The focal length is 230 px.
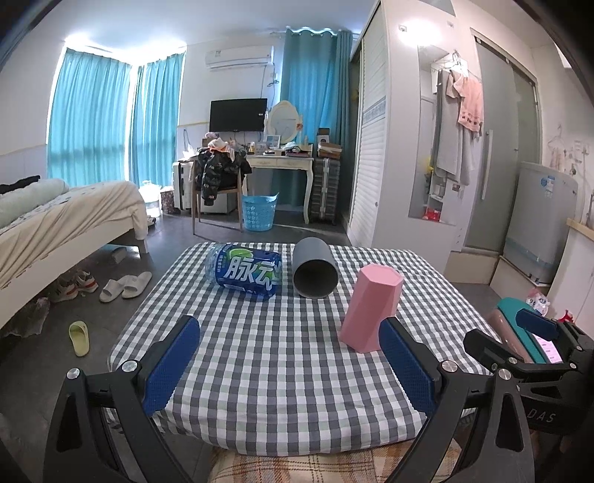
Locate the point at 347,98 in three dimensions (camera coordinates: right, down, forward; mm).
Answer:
(687, -1820, 2152)

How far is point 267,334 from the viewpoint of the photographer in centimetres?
27.6

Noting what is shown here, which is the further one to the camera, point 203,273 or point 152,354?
point 203,273

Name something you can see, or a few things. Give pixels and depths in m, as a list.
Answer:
- blue plastic bottle (245, 273): 0.326 m
- grey cup (314, 268): 0.415 m
- checked tablecloth (282, 357): 0.243 m

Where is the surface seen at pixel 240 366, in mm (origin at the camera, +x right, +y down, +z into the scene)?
(-52, 122, 225)

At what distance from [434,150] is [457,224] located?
538 mm

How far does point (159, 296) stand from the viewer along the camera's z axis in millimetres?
321

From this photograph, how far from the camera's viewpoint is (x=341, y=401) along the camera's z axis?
0.19 meters

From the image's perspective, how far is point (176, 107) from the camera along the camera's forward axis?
248.9 centimetres

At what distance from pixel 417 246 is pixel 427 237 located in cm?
9.0

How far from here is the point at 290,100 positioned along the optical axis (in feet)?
7.55

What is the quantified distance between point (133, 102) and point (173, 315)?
392.4cm

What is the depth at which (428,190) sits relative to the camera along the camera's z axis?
1.18 m

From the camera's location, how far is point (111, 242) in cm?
138.5

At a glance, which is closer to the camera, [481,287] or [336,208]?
[481,287]

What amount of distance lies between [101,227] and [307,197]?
194.1 centimetres

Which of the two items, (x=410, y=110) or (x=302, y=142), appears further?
(x=302, y=142)

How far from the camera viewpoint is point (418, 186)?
1.17 m
